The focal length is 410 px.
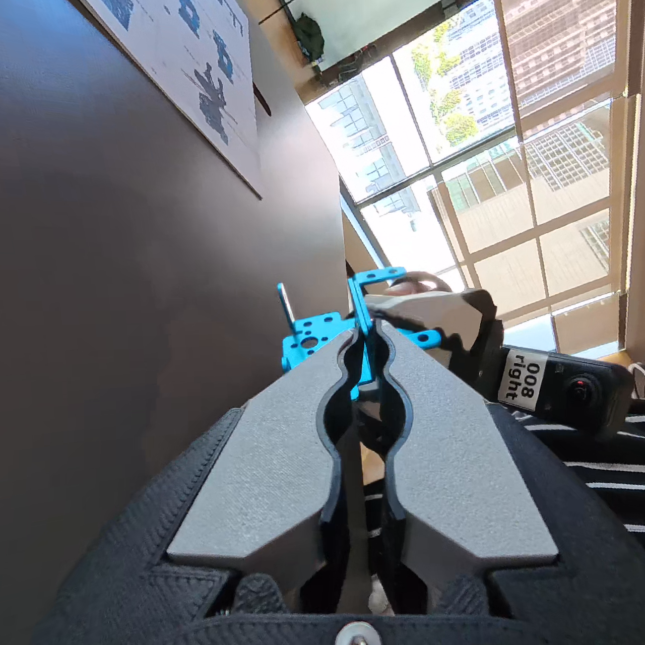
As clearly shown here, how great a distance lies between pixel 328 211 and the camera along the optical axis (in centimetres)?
52.3

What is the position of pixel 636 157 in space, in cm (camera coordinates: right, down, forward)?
(271.4, -139.1, 334.3)

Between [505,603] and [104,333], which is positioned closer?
[505,603]

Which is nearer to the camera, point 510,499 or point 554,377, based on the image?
point 510,499

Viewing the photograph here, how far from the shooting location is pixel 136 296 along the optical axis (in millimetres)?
190

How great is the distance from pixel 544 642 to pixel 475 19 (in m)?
3.830

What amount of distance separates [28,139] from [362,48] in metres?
3.869

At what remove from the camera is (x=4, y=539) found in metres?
0.112

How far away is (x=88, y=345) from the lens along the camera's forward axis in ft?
0.522

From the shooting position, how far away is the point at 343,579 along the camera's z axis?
231mm

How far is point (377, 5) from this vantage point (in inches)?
123.74

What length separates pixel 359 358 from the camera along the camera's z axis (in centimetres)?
12.6

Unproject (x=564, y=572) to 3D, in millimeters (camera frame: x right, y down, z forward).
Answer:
(37, 38, 54)

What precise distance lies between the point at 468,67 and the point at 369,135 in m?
0.913

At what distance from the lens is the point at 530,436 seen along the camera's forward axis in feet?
0.262

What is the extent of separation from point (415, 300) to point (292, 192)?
28.6cm

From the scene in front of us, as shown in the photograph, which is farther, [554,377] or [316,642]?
[554,377]

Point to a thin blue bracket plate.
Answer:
[366, 353]
